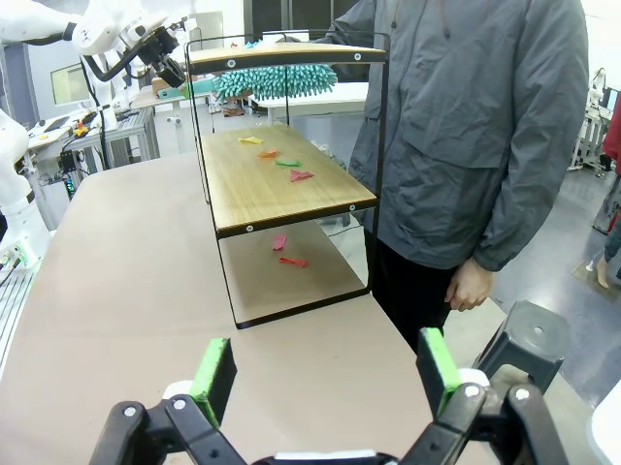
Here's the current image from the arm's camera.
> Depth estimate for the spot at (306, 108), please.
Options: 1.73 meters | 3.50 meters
1.73 meters
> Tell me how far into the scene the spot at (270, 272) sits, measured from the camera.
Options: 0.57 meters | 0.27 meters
0.57 meters
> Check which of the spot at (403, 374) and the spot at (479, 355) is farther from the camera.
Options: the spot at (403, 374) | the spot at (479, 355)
the spot at (479, 355)
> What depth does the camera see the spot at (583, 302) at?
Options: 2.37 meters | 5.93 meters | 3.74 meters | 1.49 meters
1.49 meters
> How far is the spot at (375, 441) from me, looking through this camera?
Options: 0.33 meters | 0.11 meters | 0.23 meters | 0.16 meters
0.33 meters
